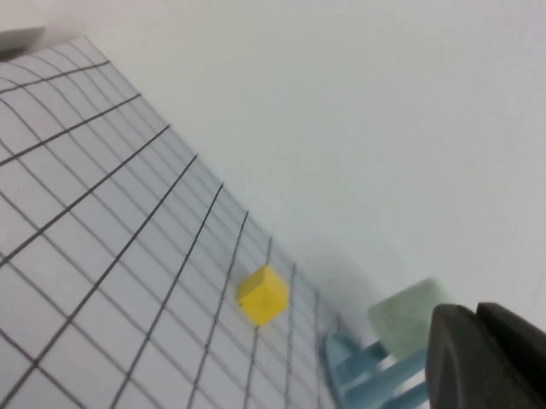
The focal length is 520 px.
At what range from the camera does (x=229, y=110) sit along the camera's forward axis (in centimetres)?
63.4

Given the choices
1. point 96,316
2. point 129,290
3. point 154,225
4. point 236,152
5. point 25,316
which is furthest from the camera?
point 236,152

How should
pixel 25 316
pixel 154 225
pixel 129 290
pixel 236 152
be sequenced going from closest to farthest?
pixel 25 316 → pixel 129 290 → pixel 154 225 → pixel 236 152

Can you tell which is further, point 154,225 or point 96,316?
point 154,225

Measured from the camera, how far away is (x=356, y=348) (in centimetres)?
68.0

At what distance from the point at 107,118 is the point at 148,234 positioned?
0.480 feet

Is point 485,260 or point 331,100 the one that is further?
point 485,260

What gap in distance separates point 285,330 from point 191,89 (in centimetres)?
30.4

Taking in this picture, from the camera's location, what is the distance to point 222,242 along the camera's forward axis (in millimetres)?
555

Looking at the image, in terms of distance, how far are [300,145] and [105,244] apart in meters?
0.334

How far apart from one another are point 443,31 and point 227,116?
0.881 feet

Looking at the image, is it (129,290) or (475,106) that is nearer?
(129,290)

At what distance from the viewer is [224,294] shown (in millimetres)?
481

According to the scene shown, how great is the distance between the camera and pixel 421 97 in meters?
0.626

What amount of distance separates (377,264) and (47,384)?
523 millimetres

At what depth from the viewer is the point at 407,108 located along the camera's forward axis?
63.1cm

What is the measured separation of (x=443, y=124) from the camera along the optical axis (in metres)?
0.638

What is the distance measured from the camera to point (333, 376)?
1.882 feet

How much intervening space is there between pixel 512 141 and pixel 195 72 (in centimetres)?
39.5

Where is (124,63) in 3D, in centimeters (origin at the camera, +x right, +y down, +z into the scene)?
(-17.5, -17.2, 61.3)

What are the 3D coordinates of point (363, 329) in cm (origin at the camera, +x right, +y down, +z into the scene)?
(12.9, 17.3, 75.0)

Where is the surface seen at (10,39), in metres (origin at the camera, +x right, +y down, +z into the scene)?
(-0.261, -0.169, 0.517)

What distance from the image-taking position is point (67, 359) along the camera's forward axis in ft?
0.926
